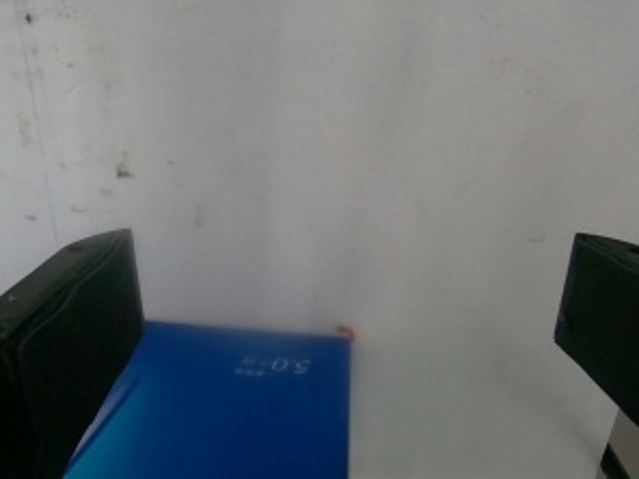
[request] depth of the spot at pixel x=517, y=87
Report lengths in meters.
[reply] 0.196 meters
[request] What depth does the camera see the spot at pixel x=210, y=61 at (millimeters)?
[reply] 199 millimeters
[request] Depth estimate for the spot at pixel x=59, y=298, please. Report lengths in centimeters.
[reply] 6.8 centimeters
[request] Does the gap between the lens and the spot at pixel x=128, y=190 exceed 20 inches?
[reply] no
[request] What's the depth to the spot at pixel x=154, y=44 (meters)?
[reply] 0.198 meters
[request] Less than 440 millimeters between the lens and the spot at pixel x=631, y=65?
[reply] yes
